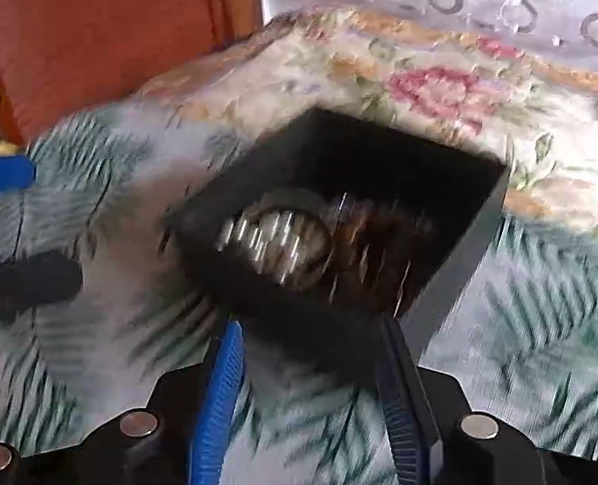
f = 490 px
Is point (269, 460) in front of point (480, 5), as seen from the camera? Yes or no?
yes
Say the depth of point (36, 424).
20.6 cm
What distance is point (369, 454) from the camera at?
18.9 cm
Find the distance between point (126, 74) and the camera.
107.4 cm
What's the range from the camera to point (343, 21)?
126.8 cm
